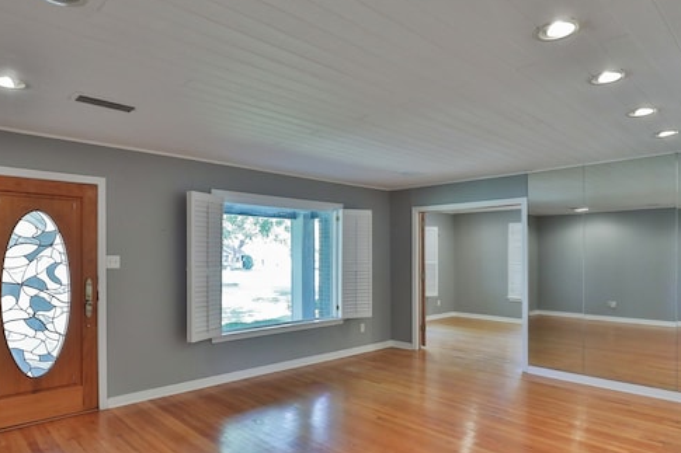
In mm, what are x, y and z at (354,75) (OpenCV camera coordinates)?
(73, -832, 2522)

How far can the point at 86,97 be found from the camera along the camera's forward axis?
9.24 ft

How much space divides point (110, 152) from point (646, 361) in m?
5.72

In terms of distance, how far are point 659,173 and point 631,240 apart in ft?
2.37

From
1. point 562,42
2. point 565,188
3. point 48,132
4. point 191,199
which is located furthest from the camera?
point 565,188

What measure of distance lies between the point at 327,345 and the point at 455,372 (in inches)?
64.4

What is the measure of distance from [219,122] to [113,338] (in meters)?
2.24

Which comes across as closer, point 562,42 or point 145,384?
point 562,42

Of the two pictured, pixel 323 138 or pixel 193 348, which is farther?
pixel 193 348

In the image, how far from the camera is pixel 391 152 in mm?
4359

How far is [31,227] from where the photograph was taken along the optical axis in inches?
141

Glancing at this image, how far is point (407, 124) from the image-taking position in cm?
345

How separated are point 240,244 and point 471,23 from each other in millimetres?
3781

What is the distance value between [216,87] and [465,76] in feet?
4.70

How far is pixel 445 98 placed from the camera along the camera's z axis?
9.60 ft

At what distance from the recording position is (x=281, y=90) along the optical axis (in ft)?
8.99

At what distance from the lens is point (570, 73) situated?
2.56m

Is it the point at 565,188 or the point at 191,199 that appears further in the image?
the point at 565,188

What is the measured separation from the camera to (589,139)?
401 cm

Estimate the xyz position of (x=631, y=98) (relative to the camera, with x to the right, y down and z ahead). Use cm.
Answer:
(183, -80, 297)

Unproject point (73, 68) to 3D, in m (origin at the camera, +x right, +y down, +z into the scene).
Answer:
(-1.42, -0.84, 2.35)

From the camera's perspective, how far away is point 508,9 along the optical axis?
188 centimetres

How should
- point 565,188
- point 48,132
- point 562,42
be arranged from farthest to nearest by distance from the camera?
point 565,188
point 48,132
point 562,42
